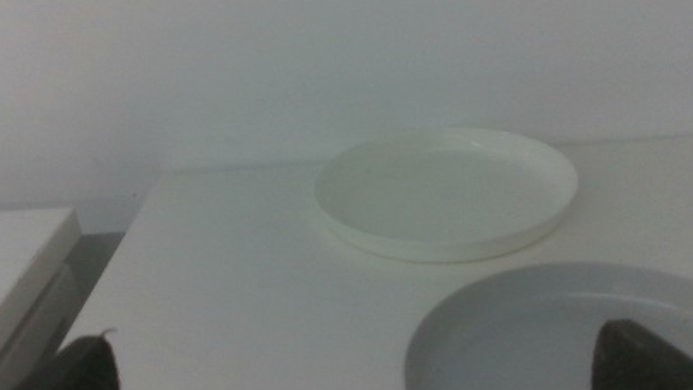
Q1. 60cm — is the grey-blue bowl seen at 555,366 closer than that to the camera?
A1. Yes.

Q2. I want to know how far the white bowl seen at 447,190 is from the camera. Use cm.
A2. 59.6

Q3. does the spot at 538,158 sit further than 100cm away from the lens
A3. No.

